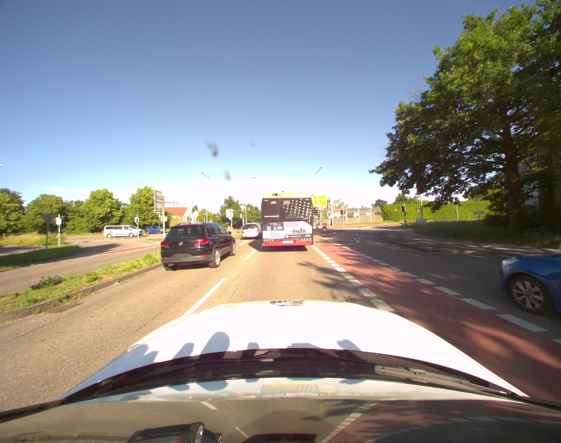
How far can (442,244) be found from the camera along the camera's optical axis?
11132mm

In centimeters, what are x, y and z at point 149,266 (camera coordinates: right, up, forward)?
(-495, -167, 767)

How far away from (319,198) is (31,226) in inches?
2783

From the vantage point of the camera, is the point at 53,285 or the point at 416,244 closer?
the point at 53,285

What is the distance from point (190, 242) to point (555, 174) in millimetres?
22737

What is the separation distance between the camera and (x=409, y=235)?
1733 centimetres

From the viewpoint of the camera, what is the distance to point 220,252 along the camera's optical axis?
8.03 meters

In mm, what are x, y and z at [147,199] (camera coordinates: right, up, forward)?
(-36324, 5536, 55694)

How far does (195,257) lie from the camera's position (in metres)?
6.56

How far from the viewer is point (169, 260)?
21.4ft

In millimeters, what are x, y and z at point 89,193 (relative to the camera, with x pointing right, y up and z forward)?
(-51437, 7014, 55374)

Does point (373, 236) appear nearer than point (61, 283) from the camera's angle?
No

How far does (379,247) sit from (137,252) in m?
15.0

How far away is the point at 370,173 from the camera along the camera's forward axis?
570 inches

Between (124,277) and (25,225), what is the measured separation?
75751mm

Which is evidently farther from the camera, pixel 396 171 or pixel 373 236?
pixel 373 236

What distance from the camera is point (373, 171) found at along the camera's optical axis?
14.4m

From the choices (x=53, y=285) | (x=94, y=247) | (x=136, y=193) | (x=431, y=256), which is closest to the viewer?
(x=53, y=285)

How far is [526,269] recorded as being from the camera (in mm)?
3478

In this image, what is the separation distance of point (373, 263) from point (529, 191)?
1691 cm

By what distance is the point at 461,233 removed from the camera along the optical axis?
43.9ft

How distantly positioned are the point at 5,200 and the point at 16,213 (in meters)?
3.73

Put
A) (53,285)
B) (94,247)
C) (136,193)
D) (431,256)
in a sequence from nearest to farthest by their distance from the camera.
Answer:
(53,285), (431,256), (94,247), (136,193)
